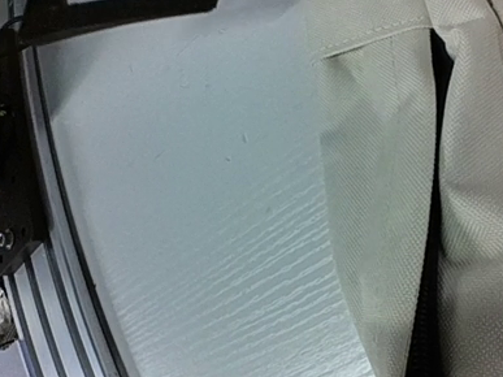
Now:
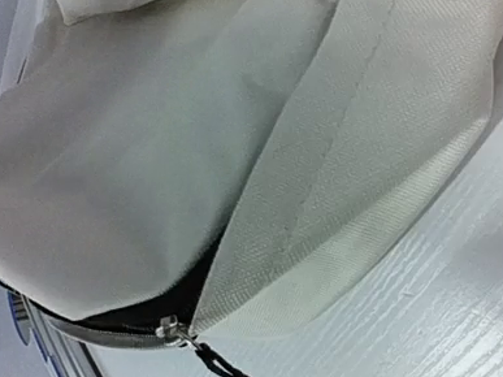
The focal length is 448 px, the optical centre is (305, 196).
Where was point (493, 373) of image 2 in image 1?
out of view
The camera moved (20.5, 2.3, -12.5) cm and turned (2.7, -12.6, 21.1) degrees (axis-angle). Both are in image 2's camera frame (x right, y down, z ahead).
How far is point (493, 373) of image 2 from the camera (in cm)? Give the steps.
Same point in image 1: out of view, so can't triangulate
Estimated depth ≈ 13.0 cm
